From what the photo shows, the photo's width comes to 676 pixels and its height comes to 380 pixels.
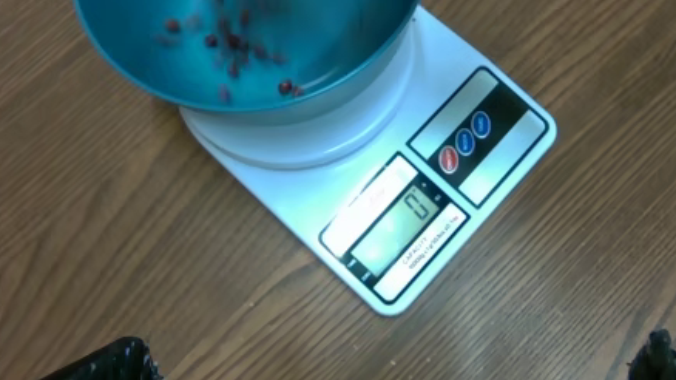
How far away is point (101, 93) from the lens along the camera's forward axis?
13.55 inches

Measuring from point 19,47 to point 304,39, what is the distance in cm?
20.8

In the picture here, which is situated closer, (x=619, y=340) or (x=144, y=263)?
(x=619, y=340)

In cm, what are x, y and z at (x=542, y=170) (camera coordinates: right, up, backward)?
(12.4, 1.2, -29.0)

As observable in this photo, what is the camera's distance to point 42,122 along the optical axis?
13.58 inches

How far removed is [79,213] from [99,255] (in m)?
0.030

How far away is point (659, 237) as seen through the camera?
0.271m

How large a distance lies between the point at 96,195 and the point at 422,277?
0.206 meters

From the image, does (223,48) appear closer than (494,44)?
Yes

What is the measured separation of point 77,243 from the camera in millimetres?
321

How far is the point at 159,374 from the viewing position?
294mm

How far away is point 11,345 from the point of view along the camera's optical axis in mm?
311

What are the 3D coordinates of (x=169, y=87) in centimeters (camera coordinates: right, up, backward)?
(-8.3, 5.1, -26.0)

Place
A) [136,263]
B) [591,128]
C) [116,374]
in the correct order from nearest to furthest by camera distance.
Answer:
[116,374]
[591,128]
[136,263]

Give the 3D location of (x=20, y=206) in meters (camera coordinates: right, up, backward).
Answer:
(-0.193, -0.010, -0.332)

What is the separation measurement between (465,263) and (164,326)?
0.579 feet

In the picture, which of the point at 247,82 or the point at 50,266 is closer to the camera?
the point at 247,82

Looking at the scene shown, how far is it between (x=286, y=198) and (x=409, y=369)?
0.117 meters

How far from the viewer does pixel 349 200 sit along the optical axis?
0.919 feet

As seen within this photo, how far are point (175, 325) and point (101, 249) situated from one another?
6.6cm

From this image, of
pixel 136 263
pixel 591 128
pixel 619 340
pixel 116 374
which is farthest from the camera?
pixel 136 263

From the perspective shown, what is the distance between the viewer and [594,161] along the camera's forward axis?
287 mm

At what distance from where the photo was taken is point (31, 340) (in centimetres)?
31.0
